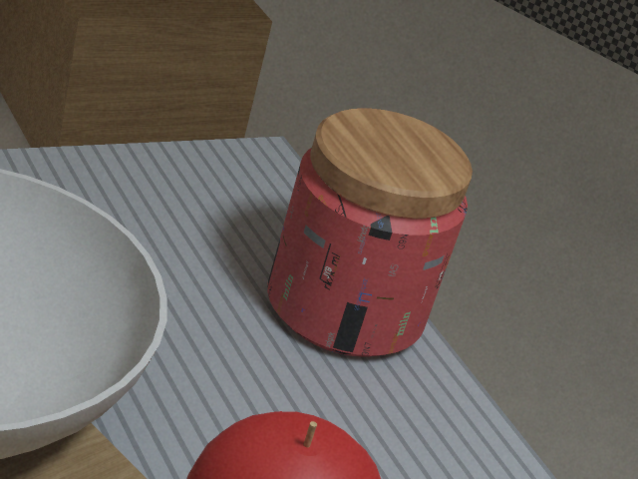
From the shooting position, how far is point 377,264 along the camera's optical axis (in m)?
0.599

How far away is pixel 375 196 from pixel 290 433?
14.5cm

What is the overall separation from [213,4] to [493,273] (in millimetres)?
601

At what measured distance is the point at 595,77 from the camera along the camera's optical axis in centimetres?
282.8

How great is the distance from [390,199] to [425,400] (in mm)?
102

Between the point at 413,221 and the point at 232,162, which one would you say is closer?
the point at 413,221

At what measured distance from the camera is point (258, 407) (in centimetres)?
59.0

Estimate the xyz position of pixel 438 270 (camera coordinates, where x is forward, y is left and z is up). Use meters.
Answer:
(0.620, -0.055, -0.015)

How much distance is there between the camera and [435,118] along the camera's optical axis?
2.491 m

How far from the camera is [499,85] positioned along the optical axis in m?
2.679

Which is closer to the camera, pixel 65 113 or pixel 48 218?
pixel 48 218

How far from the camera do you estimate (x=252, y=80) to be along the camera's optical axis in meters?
2.045

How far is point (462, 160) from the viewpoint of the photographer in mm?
618

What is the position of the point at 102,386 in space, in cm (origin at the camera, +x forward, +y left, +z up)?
(54.6, 8.9, -6.0)

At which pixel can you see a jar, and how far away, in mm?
(369, 232), 590 mm

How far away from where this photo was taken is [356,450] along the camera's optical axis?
1.580 feet

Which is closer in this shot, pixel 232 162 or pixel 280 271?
pixel 280 271

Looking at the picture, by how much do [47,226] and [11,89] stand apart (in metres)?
1.588
